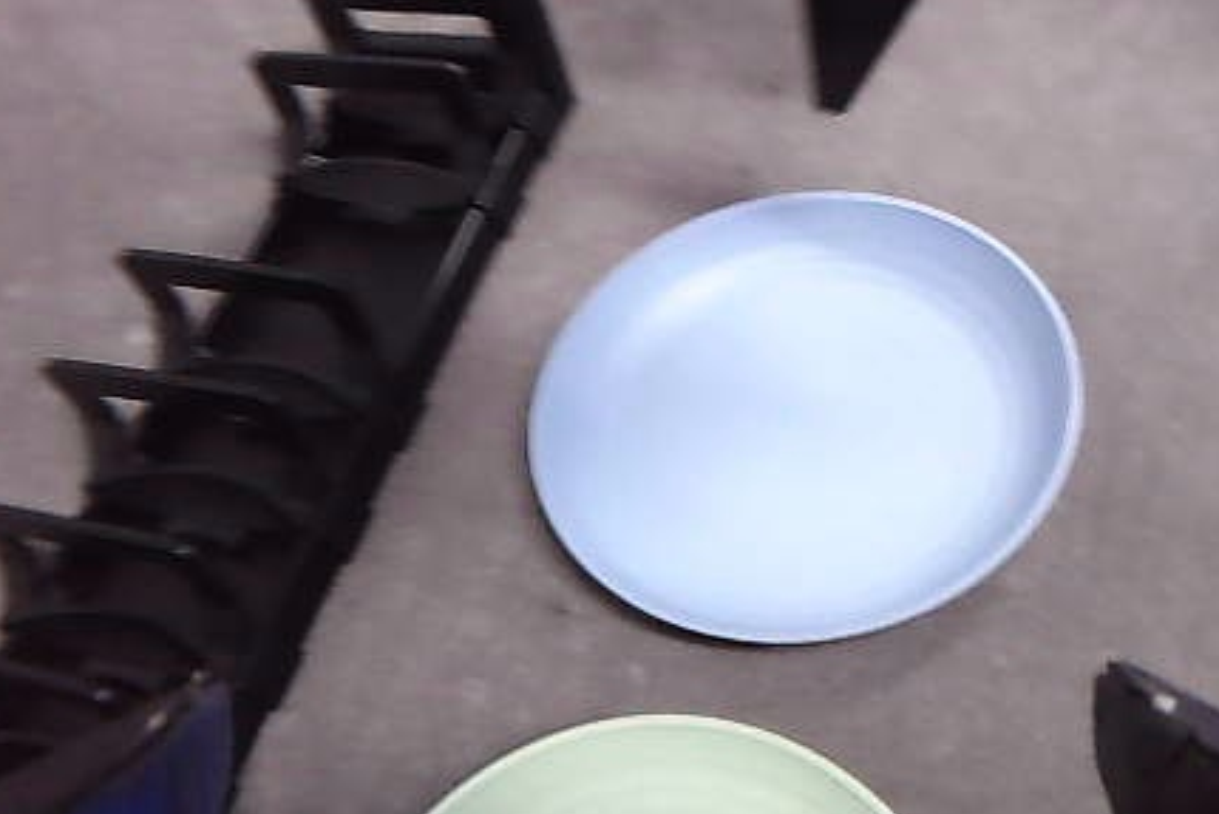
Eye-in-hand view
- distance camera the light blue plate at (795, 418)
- approx. 48.9 cm
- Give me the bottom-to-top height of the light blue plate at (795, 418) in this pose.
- approx. 1.7 cm
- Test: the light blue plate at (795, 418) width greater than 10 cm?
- yes
